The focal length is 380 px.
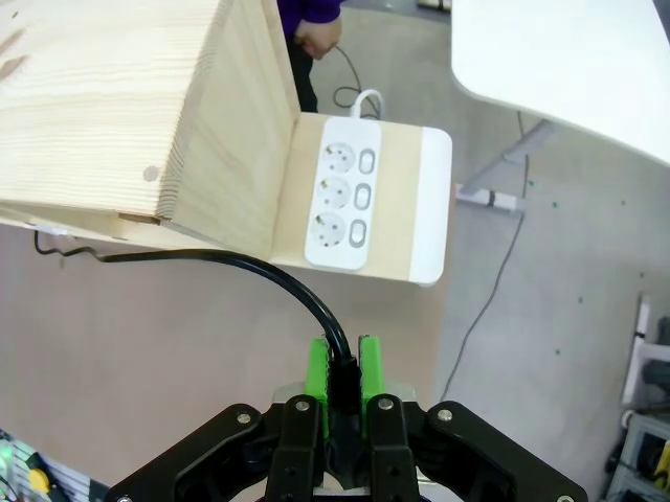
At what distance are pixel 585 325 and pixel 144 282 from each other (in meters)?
1.661

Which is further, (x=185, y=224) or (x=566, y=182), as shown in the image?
(x=566, y=182)

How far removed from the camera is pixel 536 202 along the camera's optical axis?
4.769 feet

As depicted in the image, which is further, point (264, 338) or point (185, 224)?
point (264, 338)

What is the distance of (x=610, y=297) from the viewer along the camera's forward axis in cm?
141.0

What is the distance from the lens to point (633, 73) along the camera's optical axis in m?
0.550

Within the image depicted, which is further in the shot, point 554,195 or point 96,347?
point 554,195

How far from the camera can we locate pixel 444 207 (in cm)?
45.3

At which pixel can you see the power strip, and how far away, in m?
[340, 192], 0.416 m

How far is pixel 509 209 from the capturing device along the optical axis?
1413 millimetres

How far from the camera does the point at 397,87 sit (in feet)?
5.027

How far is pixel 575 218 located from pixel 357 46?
1.256 m

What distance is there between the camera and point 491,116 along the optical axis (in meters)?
1.512

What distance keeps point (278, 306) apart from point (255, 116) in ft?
0.885

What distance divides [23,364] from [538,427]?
174.9 centimetres

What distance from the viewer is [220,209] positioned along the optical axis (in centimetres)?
24.9

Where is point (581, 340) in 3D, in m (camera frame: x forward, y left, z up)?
(1.392, -1.075, -0.355)

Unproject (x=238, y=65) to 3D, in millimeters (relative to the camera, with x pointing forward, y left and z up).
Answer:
(223, 64, 128)
